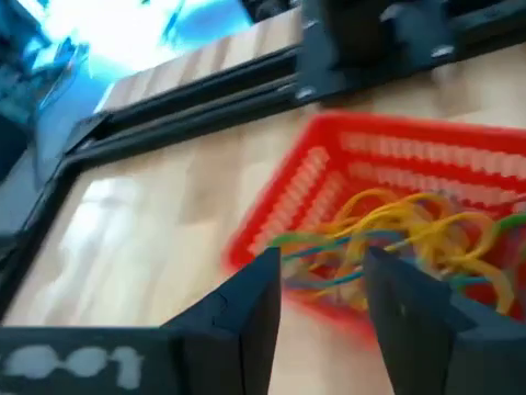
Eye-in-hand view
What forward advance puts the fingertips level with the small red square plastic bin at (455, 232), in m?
0.074 m.
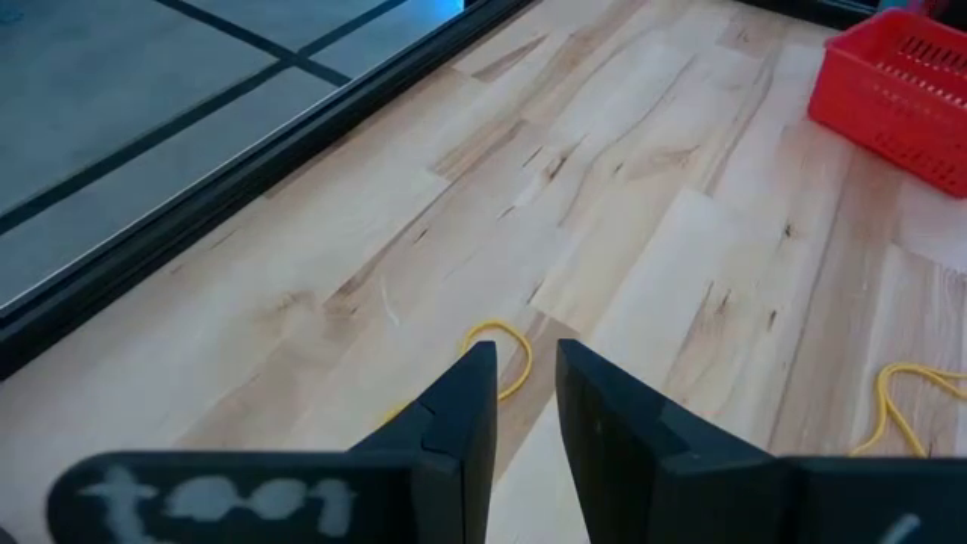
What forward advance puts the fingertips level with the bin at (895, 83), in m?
0.267 m.
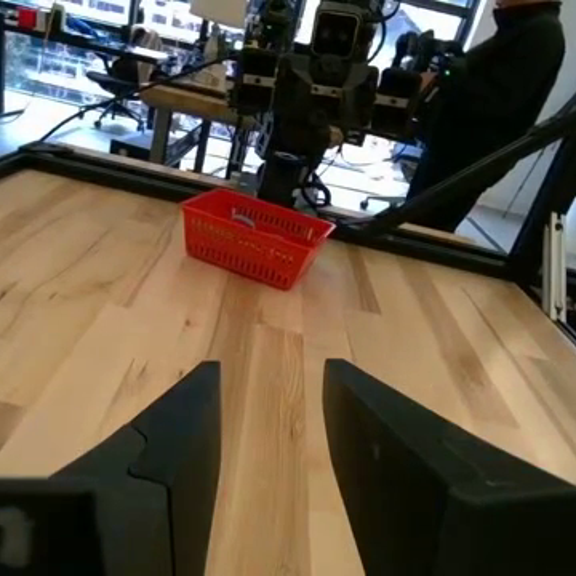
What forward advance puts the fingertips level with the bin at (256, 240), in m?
0.422 m.
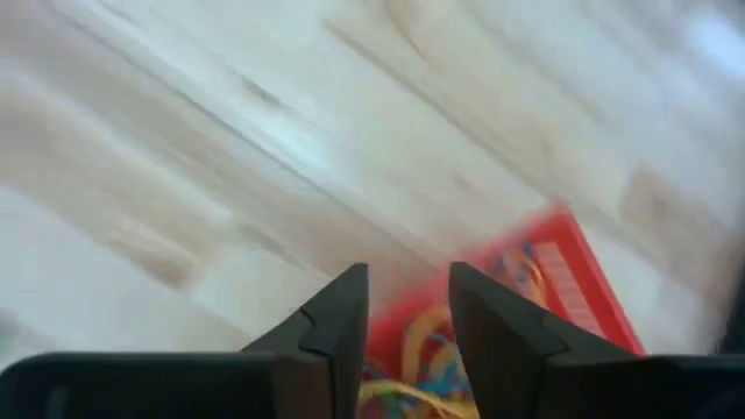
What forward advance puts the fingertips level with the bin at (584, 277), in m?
0.055 m.
